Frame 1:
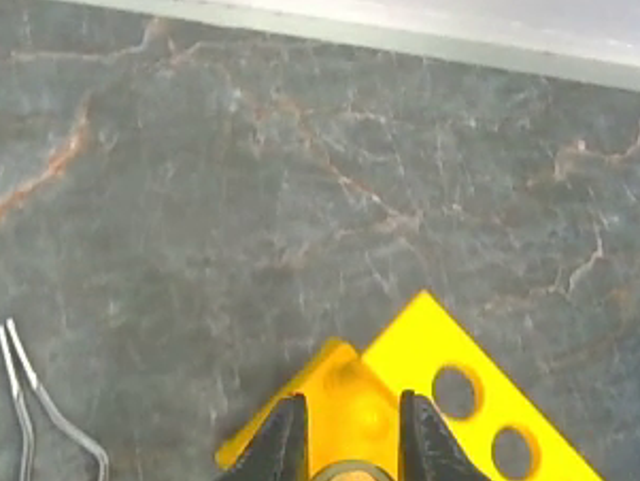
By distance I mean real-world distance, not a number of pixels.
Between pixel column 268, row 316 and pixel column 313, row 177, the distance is 0.08m.
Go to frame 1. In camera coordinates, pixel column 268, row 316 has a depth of 0.38m.
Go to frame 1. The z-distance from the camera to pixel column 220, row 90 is 0.41m.
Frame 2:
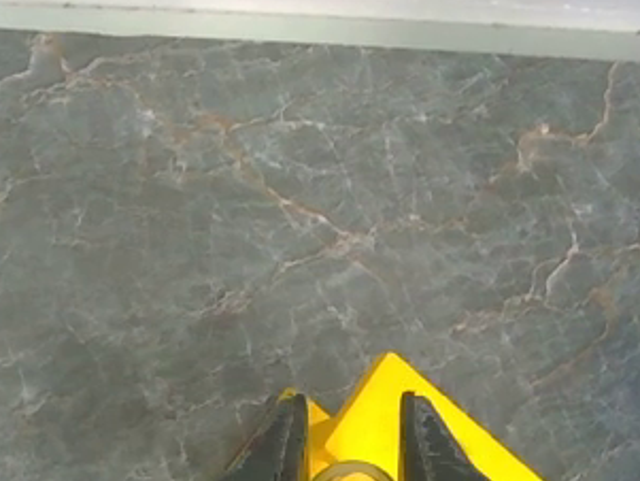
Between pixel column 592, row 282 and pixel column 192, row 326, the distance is 0.21m.
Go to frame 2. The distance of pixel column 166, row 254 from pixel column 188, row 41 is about 0.10m.
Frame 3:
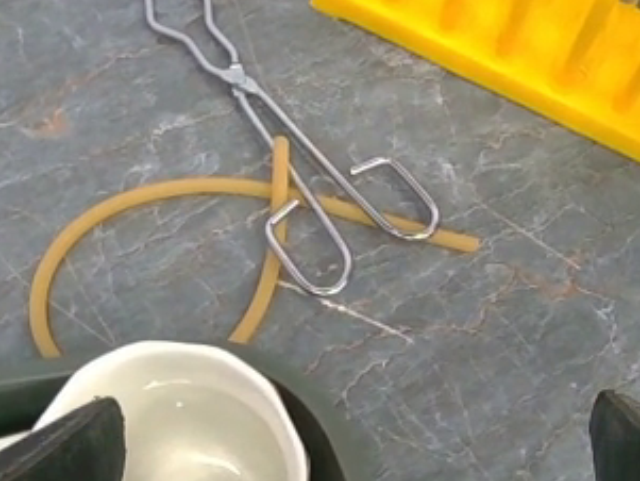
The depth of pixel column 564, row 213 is 0.40m.
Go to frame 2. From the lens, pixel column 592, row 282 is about 0.42m away.
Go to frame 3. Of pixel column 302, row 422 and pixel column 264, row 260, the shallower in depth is pixel column 302, row 422.
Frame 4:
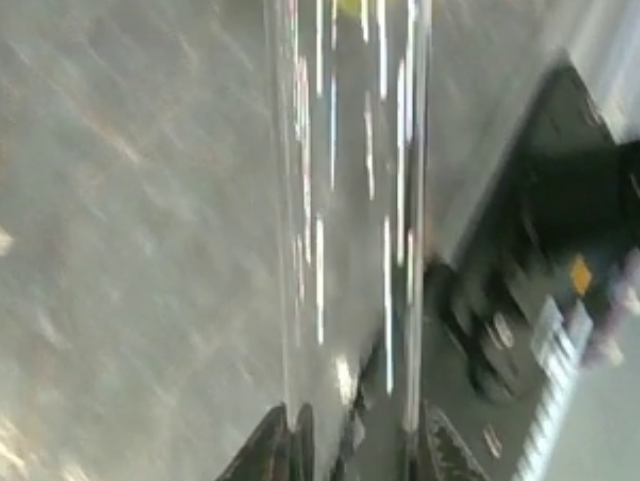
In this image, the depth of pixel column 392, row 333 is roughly 0.11m.
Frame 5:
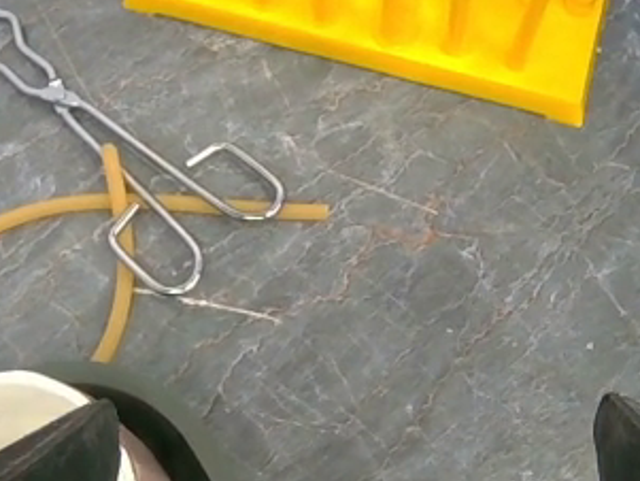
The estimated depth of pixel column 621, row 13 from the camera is 0.43m.
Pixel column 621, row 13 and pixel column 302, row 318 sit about 0.23m from each other.
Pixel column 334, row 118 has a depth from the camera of 0.41m.
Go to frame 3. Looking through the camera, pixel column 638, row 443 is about 0.12m away.
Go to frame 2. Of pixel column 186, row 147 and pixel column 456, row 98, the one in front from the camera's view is pixel column 186, row 147.
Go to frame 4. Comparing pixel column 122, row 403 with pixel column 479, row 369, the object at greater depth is pixel column 479, row 369.
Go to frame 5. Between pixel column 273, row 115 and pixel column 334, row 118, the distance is 0.03m.
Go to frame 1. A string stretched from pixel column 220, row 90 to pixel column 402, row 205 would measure 0.11m.
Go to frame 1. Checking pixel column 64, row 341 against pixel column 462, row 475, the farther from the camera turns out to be pixel column 64, row 341.
